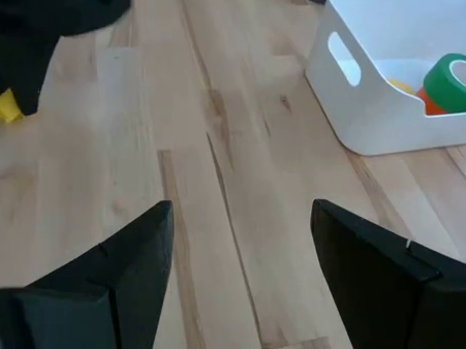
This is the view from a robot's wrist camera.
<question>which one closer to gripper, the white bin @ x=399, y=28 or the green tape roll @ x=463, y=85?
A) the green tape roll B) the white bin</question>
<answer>A</answer>
